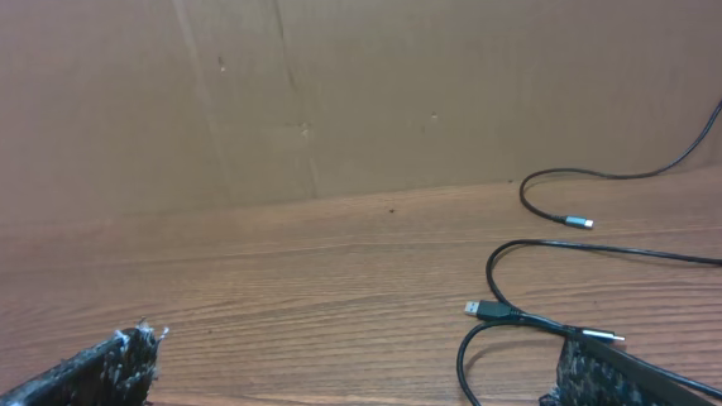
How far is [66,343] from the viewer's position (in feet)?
1.38

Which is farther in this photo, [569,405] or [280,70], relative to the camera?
[280,70]

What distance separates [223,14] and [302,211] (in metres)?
0.30

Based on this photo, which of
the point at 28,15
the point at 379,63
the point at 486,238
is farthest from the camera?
the point at 28,15

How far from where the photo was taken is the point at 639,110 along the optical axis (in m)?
0.54

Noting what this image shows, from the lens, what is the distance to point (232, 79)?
1.951ft

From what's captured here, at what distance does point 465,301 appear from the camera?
1.258ft

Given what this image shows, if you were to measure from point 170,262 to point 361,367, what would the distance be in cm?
33.7

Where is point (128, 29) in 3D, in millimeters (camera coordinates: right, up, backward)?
(-334, 249, -583)

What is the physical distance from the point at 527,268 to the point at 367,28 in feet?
1.18

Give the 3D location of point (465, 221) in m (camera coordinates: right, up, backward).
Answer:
(0.133, -0.024, -0.520)

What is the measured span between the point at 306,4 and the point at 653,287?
1.649 feet

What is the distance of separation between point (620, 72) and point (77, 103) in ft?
2.60

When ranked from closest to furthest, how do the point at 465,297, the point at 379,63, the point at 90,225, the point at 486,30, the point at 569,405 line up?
the point at 569,405 < the point at 465,297 < the point at 486,30 < the point at 379,63 < the point at 90,225

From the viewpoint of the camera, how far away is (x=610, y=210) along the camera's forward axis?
487 mm

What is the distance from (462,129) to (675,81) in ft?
0.89

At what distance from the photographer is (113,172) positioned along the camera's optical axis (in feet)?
2.28

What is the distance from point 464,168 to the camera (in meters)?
0.61

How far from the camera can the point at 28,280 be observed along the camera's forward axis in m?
0.56

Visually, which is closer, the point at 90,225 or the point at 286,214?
the point at 286,214

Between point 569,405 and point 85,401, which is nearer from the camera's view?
point 85,401

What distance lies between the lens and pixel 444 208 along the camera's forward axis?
56.2 centimetres

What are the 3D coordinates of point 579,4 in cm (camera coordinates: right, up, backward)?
(26.6, 24.1, -49.3)
